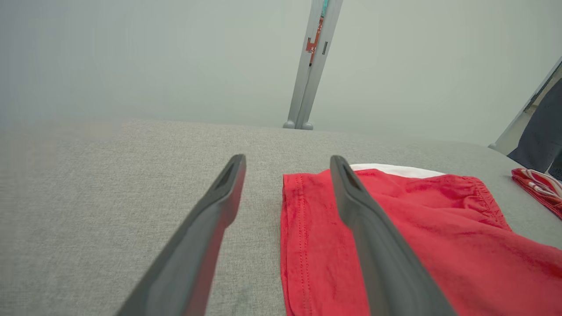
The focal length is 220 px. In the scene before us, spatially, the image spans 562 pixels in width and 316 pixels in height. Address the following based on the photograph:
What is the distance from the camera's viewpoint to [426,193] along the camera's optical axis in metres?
0.29

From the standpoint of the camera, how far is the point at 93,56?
0.53 meters

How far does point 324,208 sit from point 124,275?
17.1cm

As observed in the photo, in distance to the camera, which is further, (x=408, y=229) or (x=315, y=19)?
(x=315, y=19)

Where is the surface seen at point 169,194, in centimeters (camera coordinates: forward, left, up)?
(23.1, 12.0, -4.7)

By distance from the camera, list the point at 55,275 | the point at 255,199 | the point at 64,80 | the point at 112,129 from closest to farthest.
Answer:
the point at 55,275
the point at 255,199
the point at 112,129
the point at 64,80

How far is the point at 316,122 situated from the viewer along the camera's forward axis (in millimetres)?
755

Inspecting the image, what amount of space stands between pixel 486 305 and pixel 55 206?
399 mm

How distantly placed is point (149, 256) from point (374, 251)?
0.19m

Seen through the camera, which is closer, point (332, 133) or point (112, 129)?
point (112, 129)

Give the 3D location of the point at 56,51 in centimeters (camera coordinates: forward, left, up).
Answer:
(51.0, 56.3, 25.1)

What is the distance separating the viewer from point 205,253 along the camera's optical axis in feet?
0.21

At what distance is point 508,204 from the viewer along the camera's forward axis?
330 millimetres

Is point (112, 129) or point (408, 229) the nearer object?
point (408, 229)

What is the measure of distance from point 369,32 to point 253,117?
0.43m

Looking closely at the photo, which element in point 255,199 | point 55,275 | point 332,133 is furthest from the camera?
point 332,133

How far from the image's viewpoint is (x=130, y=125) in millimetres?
340

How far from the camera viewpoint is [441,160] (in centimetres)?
41.7

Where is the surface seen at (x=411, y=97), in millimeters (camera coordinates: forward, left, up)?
(756, -467, 190)

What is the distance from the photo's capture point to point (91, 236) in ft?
0.59

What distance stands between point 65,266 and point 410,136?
99.8 cm

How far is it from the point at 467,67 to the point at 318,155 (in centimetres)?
75.8

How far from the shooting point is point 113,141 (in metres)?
0.29
